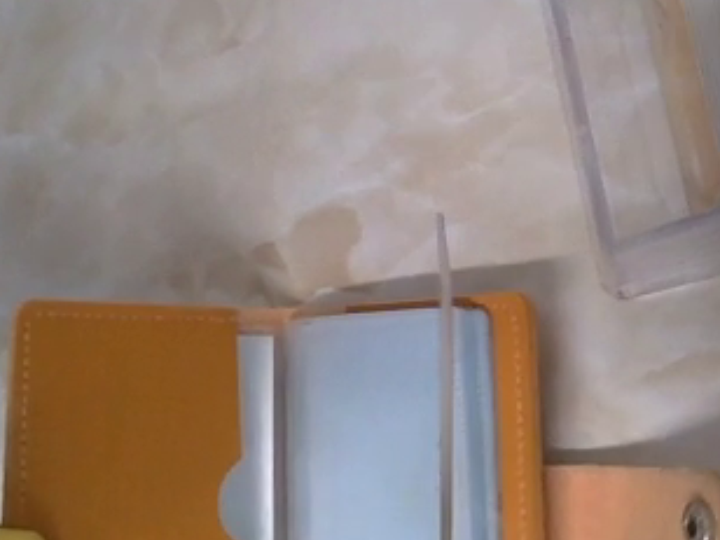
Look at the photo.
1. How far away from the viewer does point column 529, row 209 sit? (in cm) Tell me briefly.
Approximately 22.7 cm.
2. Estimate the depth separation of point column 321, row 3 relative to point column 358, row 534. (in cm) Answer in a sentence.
It's 4.4 cm farther away.
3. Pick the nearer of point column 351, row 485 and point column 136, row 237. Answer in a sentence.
The closer one is point column 351, row 485.
